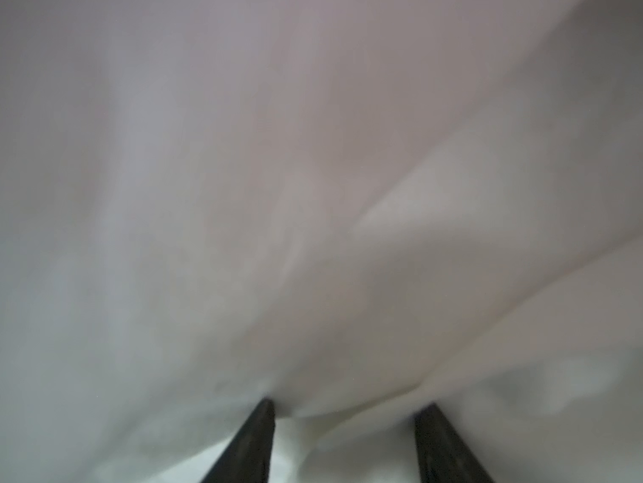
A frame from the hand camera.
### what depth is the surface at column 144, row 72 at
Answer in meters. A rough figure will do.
0.11 m from the camera.

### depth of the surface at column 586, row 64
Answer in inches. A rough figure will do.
The surface at column 586, row 64 sits about 3 in away.

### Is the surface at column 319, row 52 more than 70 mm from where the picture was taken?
Yep.

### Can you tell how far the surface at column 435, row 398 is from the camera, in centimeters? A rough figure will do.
I'd estimate 8 cm.

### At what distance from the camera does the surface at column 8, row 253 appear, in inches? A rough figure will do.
5 in, roughly.

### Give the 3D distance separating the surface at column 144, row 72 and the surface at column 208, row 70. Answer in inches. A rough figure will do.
Somewhere around 1 in.

